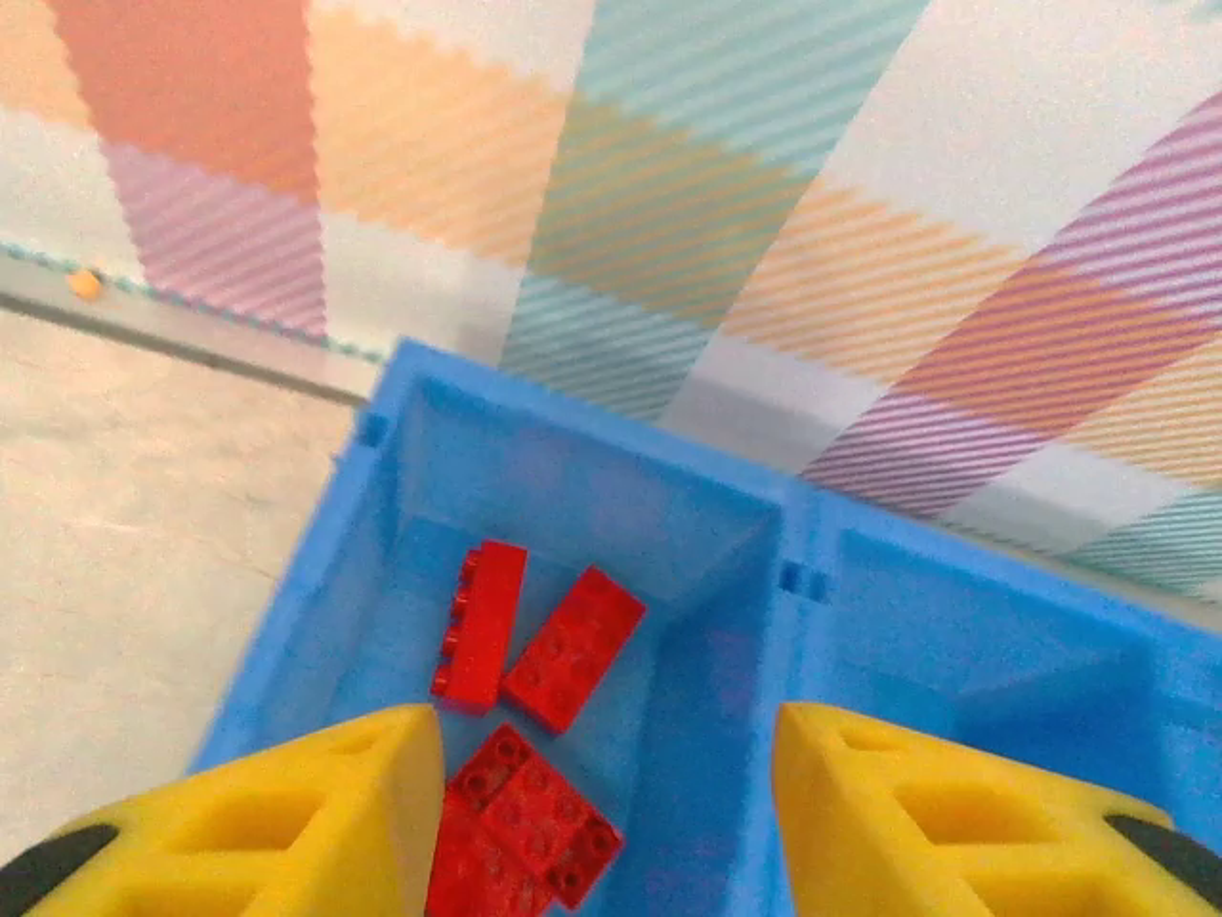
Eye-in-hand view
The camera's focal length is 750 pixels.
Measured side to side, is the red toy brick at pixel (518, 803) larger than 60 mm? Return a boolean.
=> False
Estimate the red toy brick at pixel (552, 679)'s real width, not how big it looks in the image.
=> 30 mm.
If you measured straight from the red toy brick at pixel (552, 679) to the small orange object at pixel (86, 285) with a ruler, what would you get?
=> 292 mm.
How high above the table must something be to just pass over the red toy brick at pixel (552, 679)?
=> 29 mm.
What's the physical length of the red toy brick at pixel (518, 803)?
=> 62 mm.
